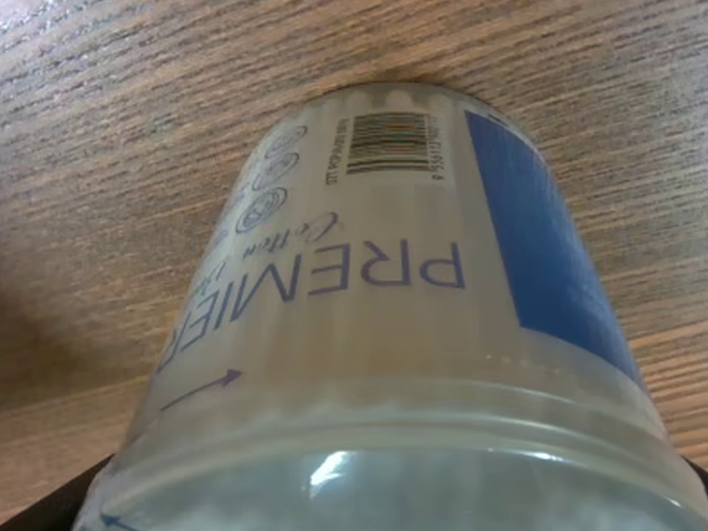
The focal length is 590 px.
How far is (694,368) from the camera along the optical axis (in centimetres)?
16.1

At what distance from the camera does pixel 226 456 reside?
0.180ft

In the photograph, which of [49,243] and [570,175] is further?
[49,243]

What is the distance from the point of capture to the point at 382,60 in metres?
0.11

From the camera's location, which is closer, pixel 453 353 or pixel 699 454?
pixel 453 353

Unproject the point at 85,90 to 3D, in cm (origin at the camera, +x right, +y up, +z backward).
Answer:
(-5.3, 3.5, -12.1)

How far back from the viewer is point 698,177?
12.3cm

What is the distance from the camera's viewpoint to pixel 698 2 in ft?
0.33

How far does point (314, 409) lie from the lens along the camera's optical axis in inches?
2.15

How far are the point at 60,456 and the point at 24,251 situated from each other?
8.9cm

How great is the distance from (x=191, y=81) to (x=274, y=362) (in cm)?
7.8

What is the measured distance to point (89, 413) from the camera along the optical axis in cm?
18.8

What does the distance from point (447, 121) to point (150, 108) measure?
2.46 inches

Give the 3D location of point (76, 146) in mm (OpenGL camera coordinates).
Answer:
(-58, 25, -129)

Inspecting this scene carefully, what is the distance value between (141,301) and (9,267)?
0.03 m

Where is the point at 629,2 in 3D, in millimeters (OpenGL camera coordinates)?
(51, 48, -102)

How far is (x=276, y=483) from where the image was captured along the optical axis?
54 mm

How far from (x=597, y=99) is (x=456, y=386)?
84mm

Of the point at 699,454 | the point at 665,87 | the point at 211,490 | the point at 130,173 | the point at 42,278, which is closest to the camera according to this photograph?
the point at 211,490

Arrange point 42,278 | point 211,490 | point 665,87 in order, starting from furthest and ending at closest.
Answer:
1. point 42,278
2. point 665,87
3. point 211,490

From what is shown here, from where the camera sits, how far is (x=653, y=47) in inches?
4.19

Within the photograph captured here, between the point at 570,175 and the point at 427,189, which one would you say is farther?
the point at 570,175
